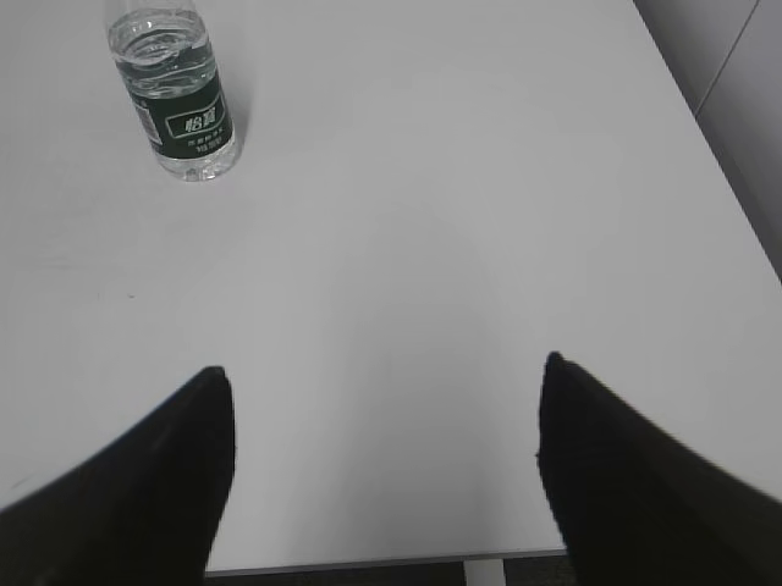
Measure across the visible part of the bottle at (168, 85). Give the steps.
True span: about 5.6 cm
Edge pixels: (131, 96), (217, 73)
Apparent span = sqrt((217 - 131)^2 + (96 - 73)^2) = 89 px
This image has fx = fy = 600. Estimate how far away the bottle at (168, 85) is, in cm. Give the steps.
Distance from the camera = focal length * true span / apparent span = 600 * 5.6 / 89 = 37.8 cm
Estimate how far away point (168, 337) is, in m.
0.373
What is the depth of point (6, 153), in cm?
46.1
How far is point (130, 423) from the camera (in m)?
0.341
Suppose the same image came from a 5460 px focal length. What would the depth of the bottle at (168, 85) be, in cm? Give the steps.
Distance from the camera = focal length * true span / apparent span = 5460 * 5.6 / 89 = 343.6 cm
